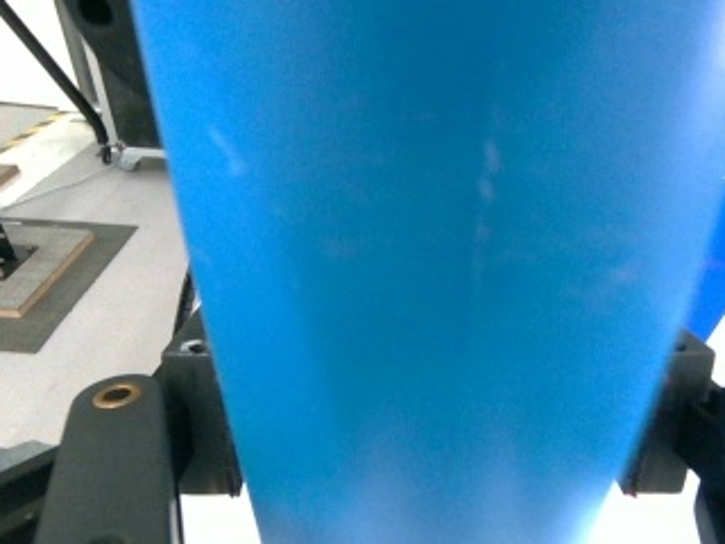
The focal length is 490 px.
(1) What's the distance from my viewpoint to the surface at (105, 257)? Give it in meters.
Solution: Its depth is about 1.672 m.
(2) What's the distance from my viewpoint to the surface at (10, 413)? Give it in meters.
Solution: Its depth is about 1.141 m.
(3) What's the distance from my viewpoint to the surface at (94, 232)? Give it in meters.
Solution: Its depth is about 1.789 m.
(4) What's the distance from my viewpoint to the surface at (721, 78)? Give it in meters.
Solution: Its depth is about 0.039 m.
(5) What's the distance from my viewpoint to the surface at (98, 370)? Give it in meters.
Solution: Its depth is about 1.261 m.
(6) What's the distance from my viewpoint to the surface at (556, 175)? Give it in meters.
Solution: Its depth is about 0.044 m.
